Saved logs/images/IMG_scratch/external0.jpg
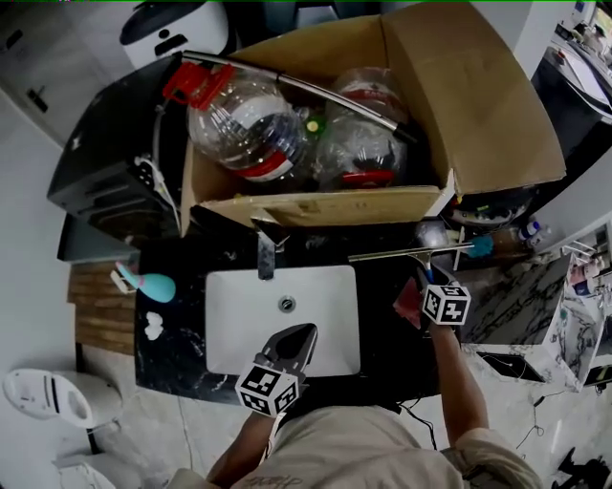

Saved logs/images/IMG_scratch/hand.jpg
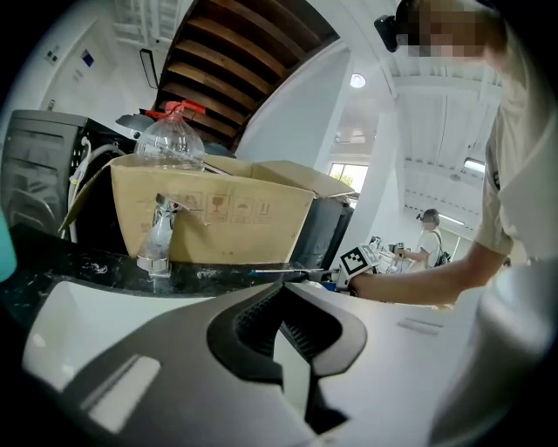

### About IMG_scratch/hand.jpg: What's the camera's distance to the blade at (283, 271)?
0.45 m

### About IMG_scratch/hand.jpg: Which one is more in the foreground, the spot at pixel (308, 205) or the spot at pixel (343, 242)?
the spot at pixel (308, 205)

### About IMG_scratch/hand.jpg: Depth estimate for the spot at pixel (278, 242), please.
0.44 m

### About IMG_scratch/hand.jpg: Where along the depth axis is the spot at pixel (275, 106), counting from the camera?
1.28 m

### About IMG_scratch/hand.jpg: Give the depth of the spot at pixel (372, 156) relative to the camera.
1.19 m

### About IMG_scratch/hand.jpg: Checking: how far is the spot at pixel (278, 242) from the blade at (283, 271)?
0.11 m

